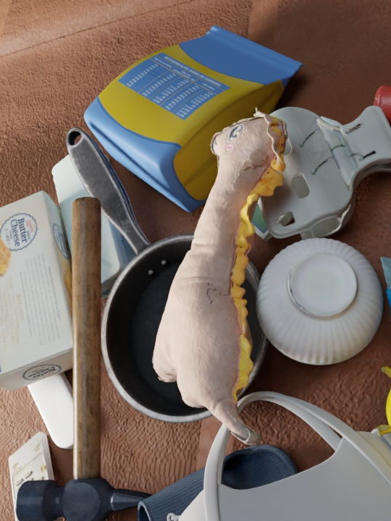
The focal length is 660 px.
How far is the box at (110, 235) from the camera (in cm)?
79.6
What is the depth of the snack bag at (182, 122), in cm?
75.7
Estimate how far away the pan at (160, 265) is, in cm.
69.4
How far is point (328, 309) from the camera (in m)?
0.559
